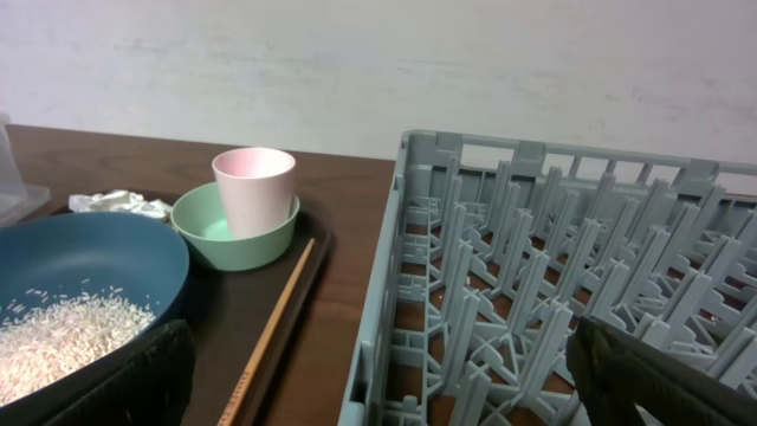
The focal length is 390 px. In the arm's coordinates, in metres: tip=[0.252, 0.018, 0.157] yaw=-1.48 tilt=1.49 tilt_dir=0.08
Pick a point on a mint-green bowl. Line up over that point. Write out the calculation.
Mint-green bowl: at (225, 253)
Spot straight below the gripper: below the picture
Offset right in the picture ≈ -0.127 m
Offset up in the picture ≈ 0.207 m
Picture right, in the arm's axes = (cos(yaw), sin(yaw)) = (cos(-1.48), sin(-1.48)) = (0.091, -0.996)
Picture up, in the arm's axes = (-sin(yaw), cos(yaw)) = (0.996, 0.091)
Move = offset right × picture right + offset up × picture up = -0.127 × (0.091, -0.996) + 0.207 × (0.996, 0.091) = (0.195, 0.145) m
New position = tip + move = (0.252, 0.018) + (0.195, 0.145) = (0.447, 0.163) m
Distance to move = √(0.195² + 0.145²) = 0.243 m
Lined up before the move (within 0.02 m)? 0.243 ≥ 0.02, so no
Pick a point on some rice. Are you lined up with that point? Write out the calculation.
Rice: at (66, 333)
Spot straight below the gripper: below the picture
Offset right in the picture ≈ -0.223 m
Offset up in the picture ≈ 0.135 m
Picture right, in the arm's axes = (cos(yaw), sin(yaw)) = (cos(-1.48), sin(-1.48)) = (0.091, -0.996)
Picture up, in the arm's axes = (-sin(yaw), cos(yaw)) = (0.996, 0.091)
Move = offset right × picture right + offset up × picture up = -0.223 × (0.091, -0.996) + 0.135 × (0.996, 0.091) = (0.114, 0.234) m
New position = tip + move = (0.252, 0.018) + (0.114, 0.234) = (0.366, 0.252) m
Distance to move = √(0.114² + 0.234²) = 0.260 m
Lined up (within 0.02 m)? 0.260 ≥ 0.02, so no
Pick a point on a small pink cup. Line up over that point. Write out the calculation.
Small pink cup: at (245, 197)
Spot straight below the gripper: below the picture
Offset right in the picture ≈ -0.113 m
Offset up in the picture ≈ 0.237 m
Picture right, in the arm's axes = (cos(yaw), sin(yaw)) = (cos(-1.48), sin(-1.48)) = (0.091, -0.996)
Picture up, in the arm's axes = (-sin(yaw), cos(yaw)) = (0.996, 0.091)
Move = offset right × picture right + offset up × picture up = -0.113 × (0.091, -0.996) + 0.237 × (0.996, 0.091) = (0.226, 0.134) m
New position = tip + move = (0.252, 0.018) + (0.226, 0.134) = (0.478, 0.152) m
Distance to move = √(0.226² + 0.134²) = 0.263 m
Lined up before the move (within 0.02 m)? 0.263 ≥ 0.02, so no
